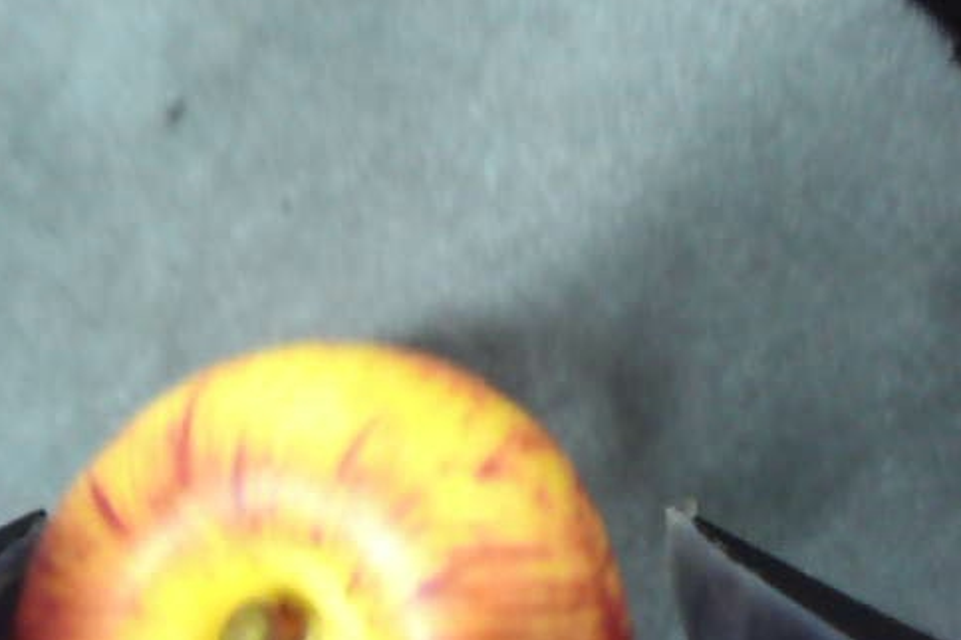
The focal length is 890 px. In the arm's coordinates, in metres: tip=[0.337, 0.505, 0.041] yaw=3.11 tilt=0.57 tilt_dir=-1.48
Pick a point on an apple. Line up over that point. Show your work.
Apple: at (320, 593)
Spot straight below the gripper: (372, 535)
Offset right in the image: about -0.003 m
Offset up in the image: about -0.005 m
Image right, in the arm's axes = (cos(yaw), sin(yaw)) = (cos(3.11), sin(3.11)) = (-1.000, 0.032)
Image up, in the arm's axes = (-sin(yaw), cos(yaw)) = (-0.032, -1.000)
Move = offset right * image right + offset up * image up = -0.003 * (-1.000, 0.032) + (-0.005) * (-0.032, -1.000) = (0.003, 0.005) m
Goal = tip + move = (0.337, 0.505) + (0.003, 0.005) = (0.340, 0.510) m
Length of the move = sqrt(0.003^2 + 0.005^2) = 0.006 m
Already lined up (within 0.02 m)? 0.006 < 0.02, so yes
